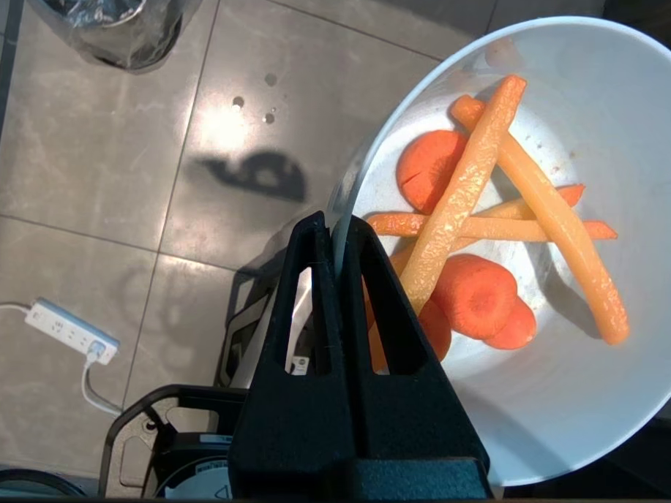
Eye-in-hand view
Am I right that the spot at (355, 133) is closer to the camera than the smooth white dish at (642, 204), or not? No.
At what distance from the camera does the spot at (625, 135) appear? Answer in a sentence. Along the camera's viewing axis, the spot at (625, 135) is 0.154 m out.
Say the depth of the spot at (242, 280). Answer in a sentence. The distance from the camera to the spot at (242, 280) is 1.109 m.
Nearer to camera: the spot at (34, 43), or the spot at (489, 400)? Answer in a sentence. Depth-wise, of the spot at (34, 43) and the spot at (489, 400), the nearer is the spot at (489, 400).
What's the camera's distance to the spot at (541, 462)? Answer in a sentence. The distance from the camera to the spot at (541, 462) comes out to 0.151 m.
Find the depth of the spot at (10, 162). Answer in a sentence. The depth of the spot at (10, 162) is 0.939 m.
